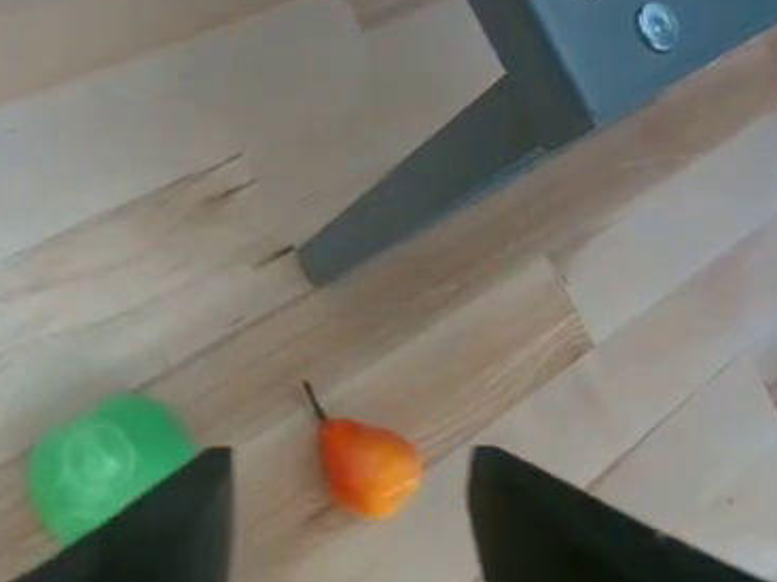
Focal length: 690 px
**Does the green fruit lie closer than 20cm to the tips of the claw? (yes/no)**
yes

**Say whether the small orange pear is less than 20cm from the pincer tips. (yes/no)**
yes

